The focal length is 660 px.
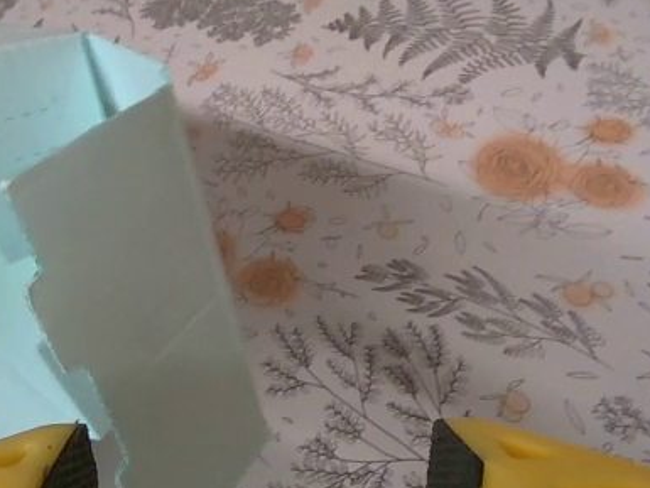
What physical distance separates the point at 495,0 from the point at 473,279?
21.7 cm

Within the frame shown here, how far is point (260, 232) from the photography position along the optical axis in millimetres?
336

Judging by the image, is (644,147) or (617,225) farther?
(644,147)

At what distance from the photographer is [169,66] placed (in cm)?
41.9

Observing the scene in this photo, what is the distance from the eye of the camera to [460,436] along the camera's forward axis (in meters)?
0.086

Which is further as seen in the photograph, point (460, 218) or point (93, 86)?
point (460, 218)

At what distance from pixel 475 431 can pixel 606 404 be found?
0.704 feet

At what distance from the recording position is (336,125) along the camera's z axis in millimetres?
377

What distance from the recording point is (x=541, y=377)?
0.936ft

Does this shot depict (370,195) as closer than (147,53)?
Yes

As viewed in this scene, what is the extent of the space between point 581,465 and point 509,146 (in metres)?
0.300

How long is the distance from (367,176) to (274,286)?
82 mm

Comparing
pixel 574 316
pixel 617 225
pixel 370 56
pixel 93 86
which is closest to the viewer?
pixel 93 86

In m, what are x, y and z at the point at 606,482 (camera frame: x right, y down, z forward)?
(0.030, 0.026, 0.076)

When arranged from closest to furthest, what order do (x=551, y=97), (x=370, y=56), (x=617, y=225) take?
(x=617, y=225) < (x=551, y=97) < (x=370, y=56)

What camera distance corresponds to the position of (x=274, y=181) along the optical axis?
14.01 inches

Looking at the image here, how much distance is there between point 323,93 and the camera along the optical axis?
1.294 ft

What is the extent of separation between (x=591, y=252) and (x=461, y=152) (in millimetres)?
83

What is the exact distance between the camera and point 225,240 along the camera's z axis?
13.19 inches

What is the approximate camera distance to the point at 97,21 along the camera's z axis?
1.496 feet

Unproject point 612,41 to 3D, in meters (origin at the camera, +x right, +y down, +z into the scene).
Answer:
(0.171, -0.121, 0.404)

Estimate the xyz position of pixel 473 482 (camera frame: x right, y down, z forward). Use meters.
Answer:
(0.017, 0.028, 0.082)

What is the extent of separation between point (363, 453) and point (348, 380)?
31mm
